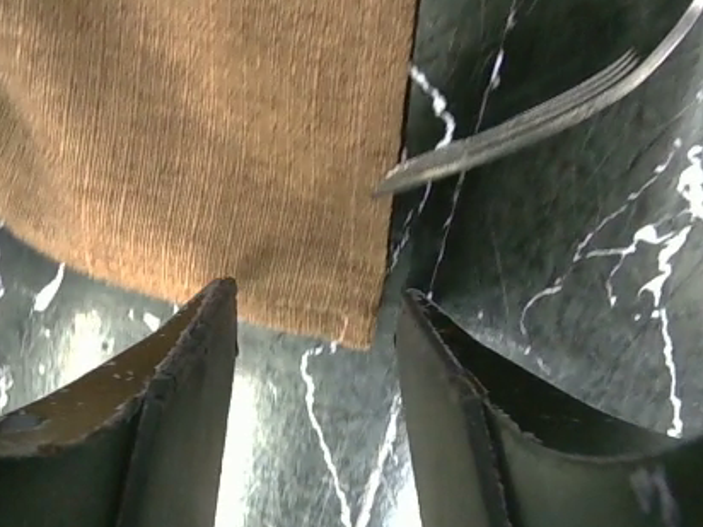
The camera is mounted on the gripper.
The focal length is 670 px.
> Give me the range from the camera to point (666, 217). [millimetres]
It's roughly 132 mm from the lens.
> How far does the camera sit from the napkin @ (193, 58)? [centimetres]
Depth: 14.0 cm.
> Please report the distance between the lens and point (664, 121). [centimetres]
That's 12.5 cm.
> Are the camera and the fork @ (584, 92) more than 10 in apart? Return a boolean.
False
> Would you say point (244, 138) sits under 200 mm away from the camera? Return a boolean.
True
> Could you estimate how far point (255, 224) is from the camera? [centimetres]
I'd estimate 15.3 cm.
